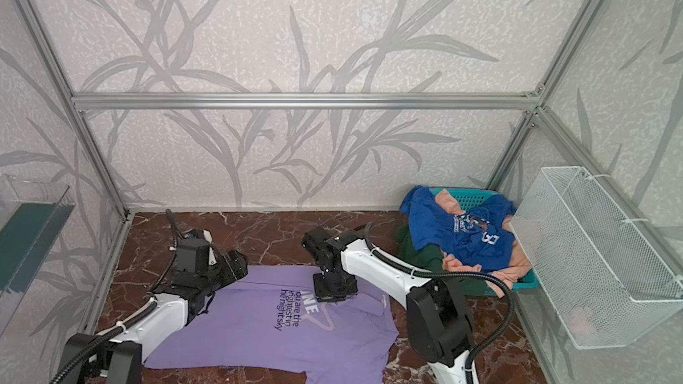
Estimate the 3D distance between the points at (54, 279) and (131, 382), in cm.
61.4
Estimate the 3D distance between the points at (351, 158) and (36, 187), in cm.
83.6
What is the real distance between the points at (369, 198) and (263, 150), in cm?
39.6
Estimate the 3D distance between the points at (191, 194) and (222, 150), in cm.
21.4
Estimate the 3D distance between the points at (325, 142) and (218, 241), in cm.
43.9
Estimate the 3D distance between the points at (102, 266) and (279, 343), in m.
0.610
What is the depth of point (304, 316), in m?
0.989
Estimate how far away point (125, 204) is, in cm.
126.2
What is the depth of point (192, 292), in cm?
68.3
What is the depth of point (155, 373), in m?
0.898
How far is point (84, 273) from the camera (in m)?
1.064
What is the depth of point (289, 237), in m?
1.176
